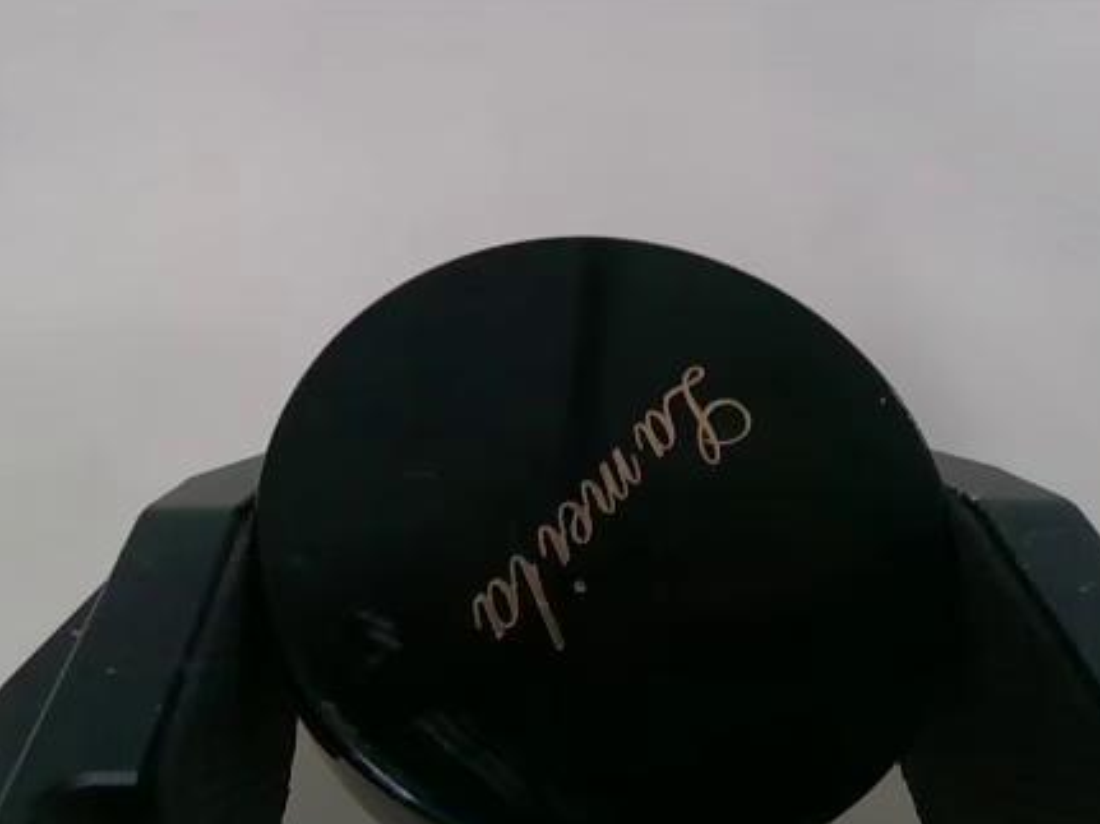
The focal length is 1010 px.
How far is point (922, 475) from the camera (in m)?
0.075
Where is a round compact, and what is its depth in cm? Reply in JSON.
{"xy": [606, 562], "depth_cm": 7.1}
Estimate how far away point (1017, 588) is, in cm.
6.6
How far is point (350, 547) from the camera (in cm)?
7.1
